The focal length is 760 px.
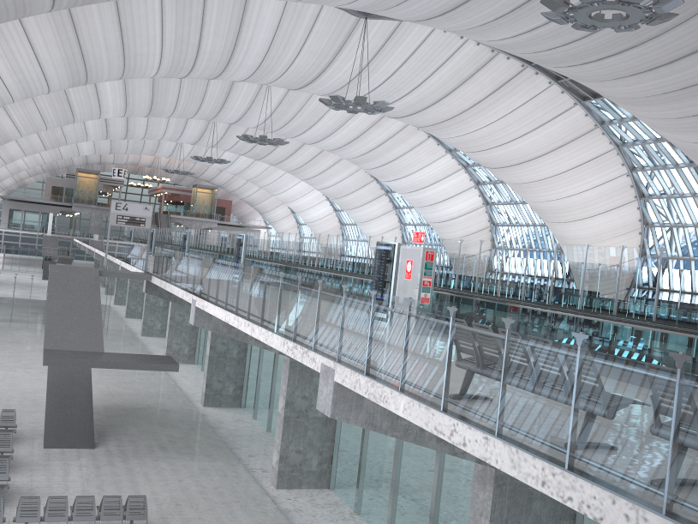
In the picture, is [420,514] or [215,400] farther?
[215,400]

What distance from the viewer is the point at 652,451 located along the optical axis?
515 cm

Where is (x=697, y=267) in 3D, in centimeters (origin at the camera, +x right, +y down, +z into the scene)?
(575, 8, 1276)

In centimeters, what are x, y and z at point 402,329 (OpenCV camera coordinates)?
(60, 77, 867)

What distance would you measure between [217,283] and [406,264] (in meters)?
4.49

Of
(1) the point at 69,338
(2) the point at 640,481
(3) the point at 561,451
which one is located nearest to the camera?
(2) the point at 640,481

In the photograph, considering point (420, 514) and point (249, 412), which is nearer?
point (420, 514)

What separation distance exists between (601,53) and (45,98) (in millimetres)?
39478

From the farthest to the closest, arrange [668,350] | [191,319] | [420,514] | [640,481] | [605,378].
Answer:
[191,319], [420,514], [668,350], [605,378], [640,481]

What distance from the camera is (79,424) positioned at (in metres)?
23.1

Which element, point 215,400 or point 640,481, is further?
point 215,400

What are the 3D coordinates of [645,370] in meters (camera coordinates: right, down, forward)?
(2.02, 0.74, 5.27)

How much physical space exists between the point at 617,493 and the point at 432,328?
2.96m

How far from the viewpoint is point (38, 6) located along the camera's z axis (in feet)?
83.0

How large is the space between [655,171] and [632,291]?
37738 mm

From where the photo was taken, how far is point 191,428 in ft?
85.1

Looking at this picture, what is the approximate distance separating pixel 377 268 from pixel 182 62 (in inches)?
1161

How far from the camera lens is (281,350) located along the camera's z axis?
1271 centimetres

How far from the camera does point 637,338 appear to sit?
1177cm

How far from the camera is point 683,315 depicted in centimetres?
1295

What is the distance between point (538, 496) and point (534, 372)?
6.22 meters

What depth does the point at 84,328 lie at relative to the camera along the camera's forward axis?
22866mm

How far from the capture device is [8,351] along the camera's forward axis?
36.9 m
